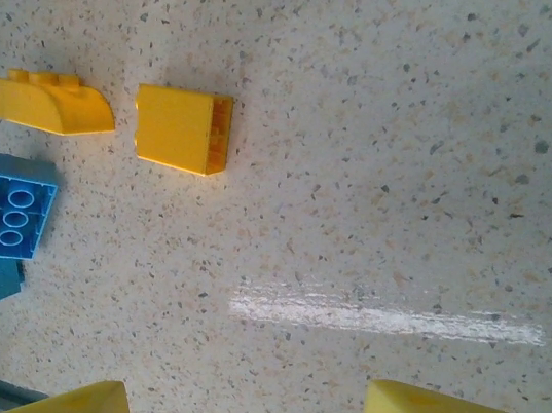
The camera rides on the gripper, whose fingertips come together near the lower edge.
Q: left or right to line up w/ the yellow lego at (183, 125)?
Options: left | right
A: left
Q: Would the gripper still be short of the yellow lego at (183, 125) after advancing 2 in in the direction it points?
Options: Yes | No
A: Yes
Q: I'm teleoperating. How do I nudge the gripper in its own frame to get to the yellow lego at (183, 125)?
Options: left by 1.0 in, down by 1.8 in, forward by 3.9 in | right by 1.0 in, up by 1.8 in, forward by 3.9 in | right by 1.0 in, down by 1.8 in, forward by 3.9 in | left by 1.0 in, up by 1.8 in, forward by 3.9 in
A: left by 1.0 in, up by 1.8 in, forward by 3.9 in
